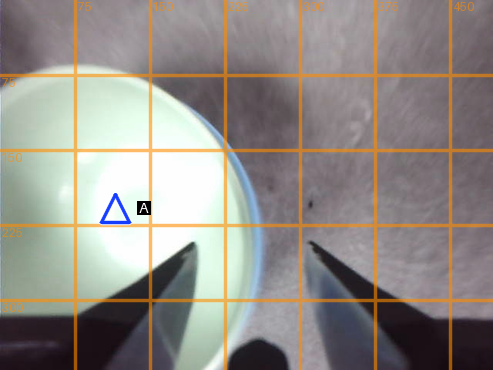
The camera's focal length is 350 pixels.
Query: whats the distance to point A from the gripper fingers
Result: 10.8 cm away.
